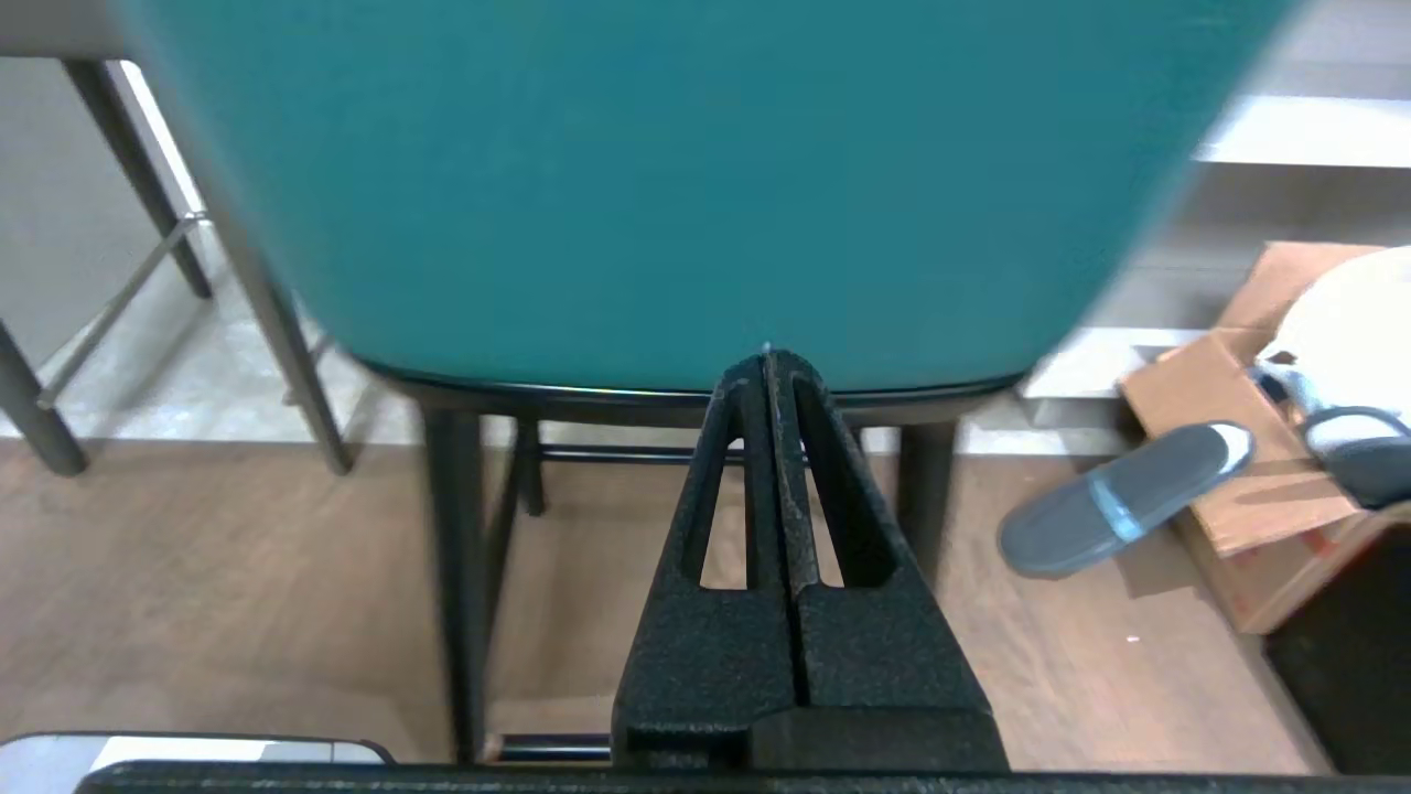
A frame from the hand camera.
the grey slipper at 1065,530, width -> 9.9 cm
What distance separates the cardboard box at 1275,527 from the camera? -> 75.4 cm
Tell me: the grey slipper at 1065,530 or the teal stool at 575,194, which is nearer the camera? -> the teal stool
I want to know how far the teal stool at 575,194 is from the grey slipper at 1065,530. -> 86.4 cm
